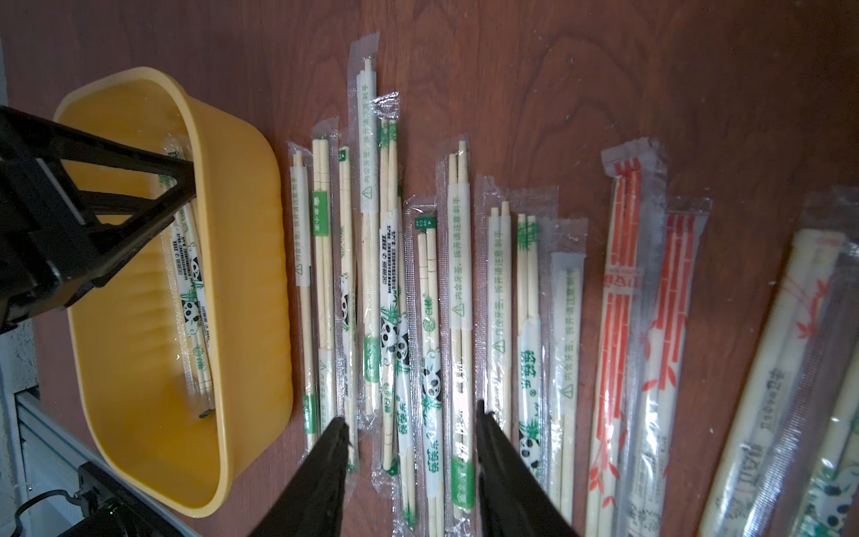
Which direction, left or right, aligns the end effector with the shallow yellow plastic storage box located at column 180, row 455?
[A] right
[B] left
[B]
